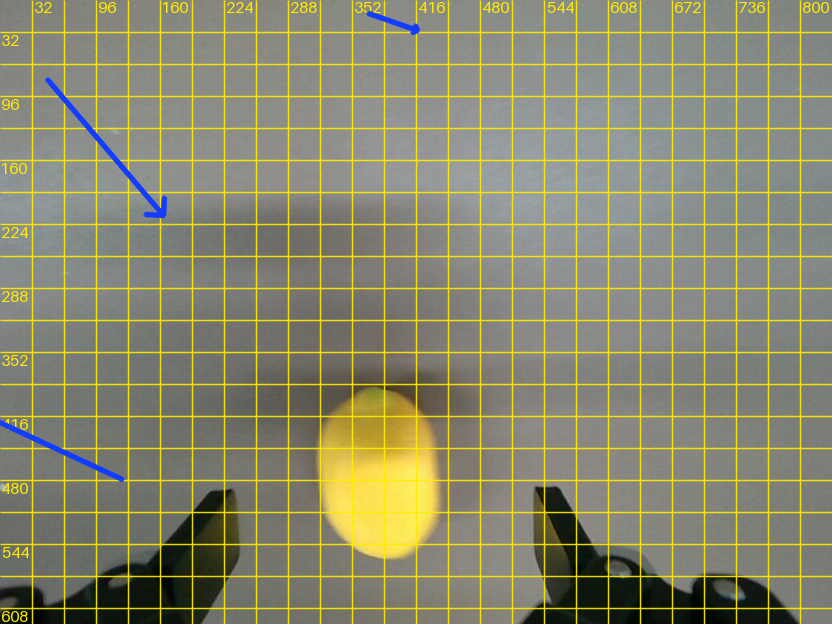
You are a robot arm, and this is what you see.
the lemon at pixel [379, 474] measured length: 84 mm
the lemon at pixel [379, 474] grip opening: 59 mm
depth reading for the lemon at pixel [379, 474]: 233 mm
